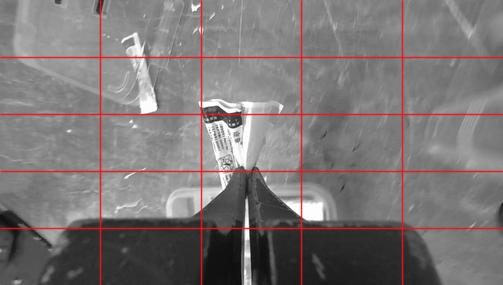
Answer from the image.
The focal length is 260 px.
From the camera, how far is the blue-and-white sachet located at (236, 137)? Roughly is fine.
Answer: It's about 14 cm away.
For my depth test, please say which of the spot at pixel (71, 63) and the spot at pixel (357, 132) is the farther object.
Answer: The spot at pixel (71, 63) lies farther out.
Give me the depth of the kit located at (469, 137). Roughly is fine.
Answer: Close to 18 cm.
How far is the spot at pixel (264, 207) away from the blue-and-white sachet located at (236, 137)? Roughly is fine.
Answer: ~6 cm
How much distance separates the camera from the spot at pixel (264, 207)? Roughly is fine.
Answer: It's about 9 cm away.
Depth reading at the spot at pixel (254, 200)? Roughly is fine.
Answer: About 9 cm.
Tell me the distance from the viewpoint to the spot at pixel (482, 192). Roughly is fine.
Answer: About 18 cm.
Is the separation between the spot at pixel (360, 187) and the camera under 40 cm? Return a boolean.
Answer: True
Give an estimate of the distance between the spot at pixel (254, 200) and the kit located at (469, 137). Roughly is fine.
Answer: About 18 cm apart.
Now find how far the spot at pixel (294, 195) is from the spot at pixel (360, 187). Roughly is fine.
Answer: 6 cm
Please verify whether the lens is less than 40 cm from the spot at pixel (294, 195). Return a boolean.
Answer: True
